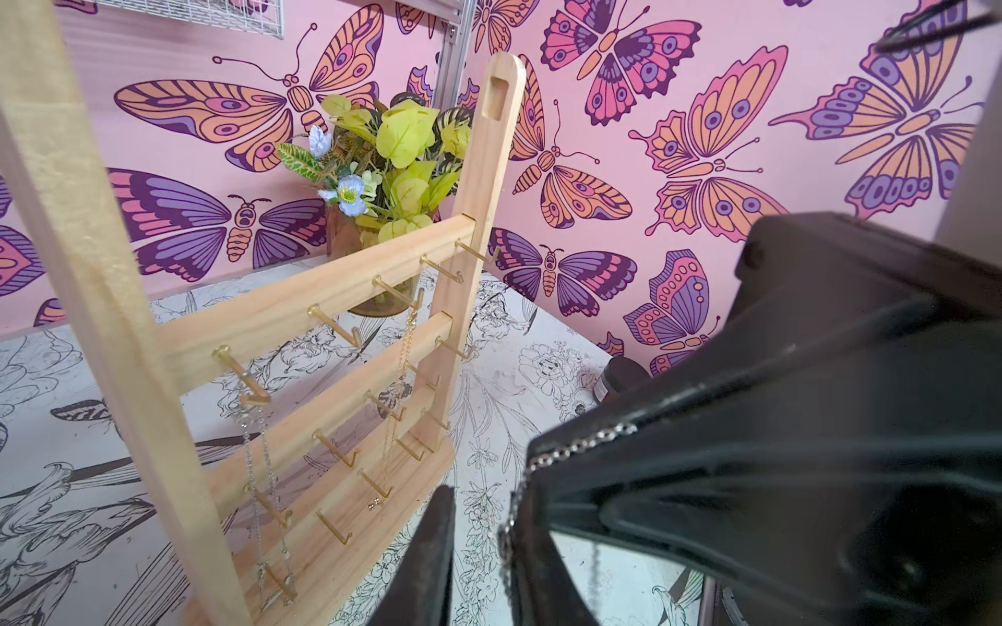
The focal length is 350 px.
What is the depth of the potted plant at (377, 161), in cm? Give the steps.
Real size ~ 19.3 cm
Opposite edges: (327, 212), (431, 108)
Size in the image = sqrt((431 - 327)**2 + (212 - 108)**2) = 147 px
Depth = focal length * real size / size in the image = 350 * 19.3 / 147 = 46.0 cm
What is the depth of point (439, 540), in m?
0.074
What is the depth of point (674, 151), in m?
0.541
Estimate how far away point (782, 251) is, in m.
0.091
